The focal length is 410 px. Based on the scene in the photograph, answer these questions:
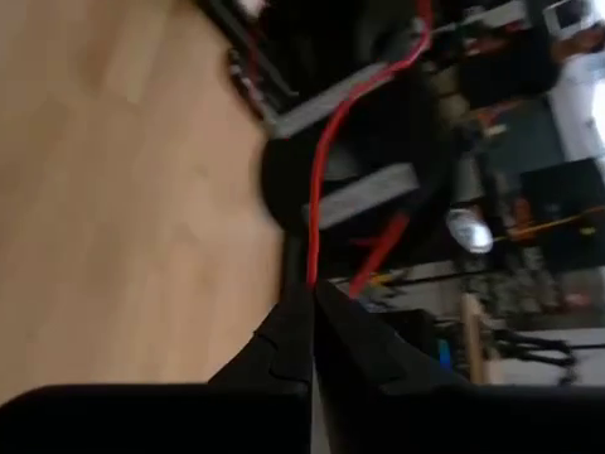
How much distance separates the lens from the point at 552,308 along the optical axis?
172.93 inches

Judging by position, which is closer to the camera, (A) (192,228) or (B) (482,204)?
(A) (192,228)

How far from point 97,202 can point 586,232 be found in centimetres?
247.5

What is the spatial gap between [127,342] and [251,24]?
539 mm

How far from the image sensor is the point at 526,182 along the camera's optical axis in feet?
8.70

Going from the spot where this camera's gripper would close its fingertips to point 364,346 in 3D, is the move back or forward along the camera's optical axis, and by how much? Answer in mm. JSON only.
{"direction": "back", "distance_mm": 40}

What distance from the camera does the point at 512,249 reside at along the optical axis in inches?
95.57

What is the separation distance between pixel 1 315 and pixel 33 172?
121 millimetres

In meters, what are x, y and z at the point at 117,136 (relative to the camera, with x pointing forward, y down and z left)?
(0.415, -0.094, 0.194)

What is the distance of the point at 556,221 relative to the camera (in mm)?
2341

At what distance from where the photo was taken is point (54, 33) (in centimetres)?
37.2

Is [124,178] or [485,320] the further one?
[485,320]

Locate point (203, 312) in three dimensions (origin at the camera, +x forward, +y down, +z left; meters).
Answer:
(0.476, 0.100, 0.117)

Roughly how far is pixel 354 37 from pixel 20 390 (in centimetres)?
33.2

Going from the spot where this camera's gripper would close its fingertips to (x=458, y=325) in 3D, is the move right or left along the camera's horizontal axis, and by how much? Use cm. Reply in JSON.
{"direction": "right", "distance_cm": 87.6}

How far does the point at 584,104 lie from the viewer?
4.92 metres

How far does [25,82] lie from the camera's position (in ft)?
1.11

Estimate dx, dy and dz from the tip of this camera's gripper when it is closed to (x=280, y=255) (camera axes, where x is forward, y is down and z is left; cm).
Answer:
(53.7, 2.6, 3.8)

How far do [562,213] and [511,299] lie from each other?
251.9 cm

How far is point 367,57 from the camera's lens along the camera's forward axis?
0.615 feet

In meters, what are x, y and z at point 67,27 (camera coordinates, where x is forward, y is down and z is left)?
(0.386, -0.198, 0.232)

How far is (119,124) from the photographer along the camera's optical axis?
41.9 cm

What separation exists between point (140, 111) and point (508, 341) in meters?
2.75

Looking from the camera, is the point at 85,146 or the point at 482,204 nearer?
the point at 85,146

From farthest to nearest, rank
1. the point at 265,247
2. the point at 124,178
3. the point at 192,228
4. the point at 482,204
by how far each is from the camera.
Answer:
the point at 482,204 → the point at 265,247 → the point at 192,228 → the point at 124,178

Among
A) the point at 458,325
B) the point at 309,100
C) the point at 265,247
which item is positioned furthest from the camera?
the point at 458,325

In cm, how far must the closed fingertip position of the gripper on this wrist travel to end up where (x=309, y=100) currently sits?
11.1
